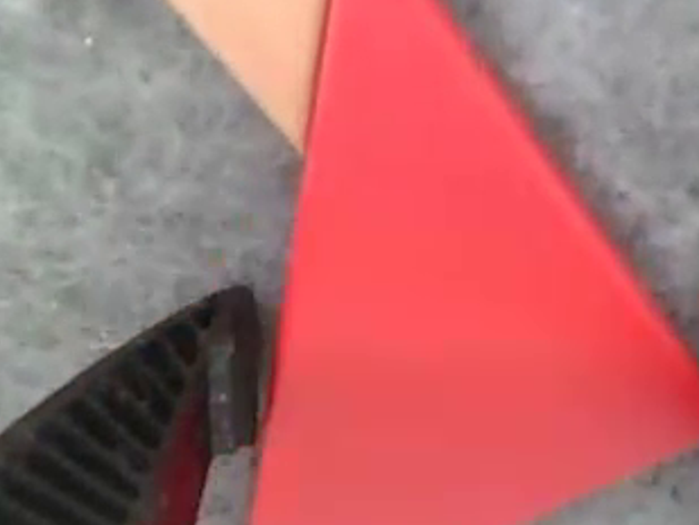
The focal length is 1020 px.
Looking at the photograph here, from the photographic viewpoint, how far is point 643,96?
9.9 centimetres

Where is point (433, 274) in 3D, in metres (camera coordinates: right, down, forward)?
(0.009, 0.001, 0.105)

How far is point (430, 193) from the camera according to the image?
0.327 ft

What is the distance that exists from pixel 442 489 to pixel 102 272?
0.150 ft

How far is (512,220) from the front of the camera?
101 millimetres

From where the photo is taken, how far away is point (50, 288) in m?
0.11

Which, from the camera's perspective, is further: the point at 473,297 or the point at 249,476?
the point at 249,476

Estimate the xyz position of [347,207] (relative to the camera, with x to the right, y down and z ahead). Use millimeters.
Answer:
(0, -5, 101)

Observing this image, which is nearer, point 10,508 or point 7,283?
point 10,508

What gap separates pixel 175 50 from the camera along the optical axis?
0.324 feet

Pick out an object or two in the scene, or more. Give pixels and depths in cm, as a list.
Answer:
- red triangle (462, 272): 10.5 cm

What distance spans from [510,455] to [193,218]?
4.4 cm

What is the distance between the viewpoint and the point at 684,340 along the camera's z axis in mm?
113

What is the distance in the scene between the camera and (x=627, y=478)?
0.12m

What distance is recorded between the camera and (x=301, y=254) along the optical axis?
0.10 meters

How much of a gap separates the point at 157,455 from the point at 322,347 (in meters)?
0.02

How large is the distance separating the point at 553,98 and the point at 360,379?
0.04m

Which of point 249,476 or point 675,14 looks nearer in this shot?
point 675,14
